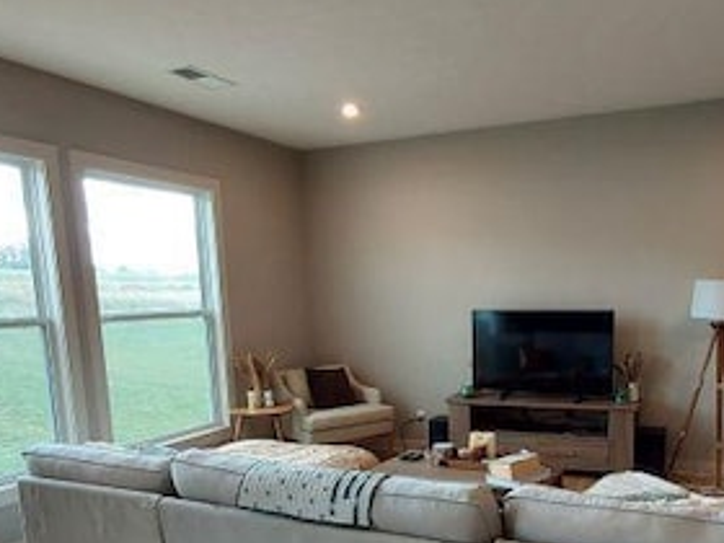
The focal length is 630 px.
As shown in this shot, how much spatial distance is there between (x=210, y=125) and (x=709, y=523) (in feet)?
14.4

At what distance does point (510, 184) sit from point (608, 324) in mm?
1358

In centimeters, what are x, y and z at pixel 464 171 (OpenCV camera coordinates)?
(86, -74, 525)

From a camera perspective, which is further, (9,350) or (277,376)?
(277,376)

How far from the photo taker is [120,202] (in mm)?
4459

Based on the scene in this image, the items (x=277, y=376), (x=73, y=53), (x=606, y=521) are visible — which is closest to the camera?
(x=606, y=521)

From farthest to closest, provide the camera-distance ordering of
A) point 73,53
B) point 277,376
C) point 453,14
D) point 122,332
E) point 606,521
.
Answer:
point 277,376, point 122,332, point 73,53, point 453,14, point 606,521

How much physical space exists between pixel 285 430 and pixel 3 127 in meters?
2.65

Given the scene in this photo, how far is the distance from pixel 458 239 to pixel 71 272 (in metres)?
2.81

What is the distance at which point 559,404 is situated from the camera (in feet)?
14.2

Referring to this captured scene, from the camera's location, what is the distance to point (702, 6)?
292 cm

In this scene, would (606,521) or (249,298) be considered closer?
(606,521)

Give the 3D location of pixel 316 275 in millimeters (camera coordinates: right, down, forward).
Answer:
(-370, 103, 5942)

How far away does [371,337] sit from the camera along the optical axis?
566 cm

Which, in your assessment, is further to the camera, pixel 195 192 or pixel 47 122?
pixel 195 192

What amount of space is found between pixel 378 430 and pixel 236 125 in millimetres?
2564

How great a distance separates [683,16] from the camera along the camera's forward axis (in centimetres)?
304

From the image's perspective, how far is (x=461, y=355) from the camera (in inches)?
206

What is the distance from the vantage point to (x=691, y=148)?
173 inches

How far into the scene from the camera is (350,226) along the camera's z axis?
5.76m

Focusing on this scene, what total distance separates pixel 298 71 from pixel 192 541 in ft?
8.64

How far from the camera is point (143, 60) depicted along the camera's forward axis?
377cm

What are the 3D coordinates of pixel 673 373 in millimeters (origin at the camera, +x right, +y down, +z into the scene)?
(2317, 768, 4367)
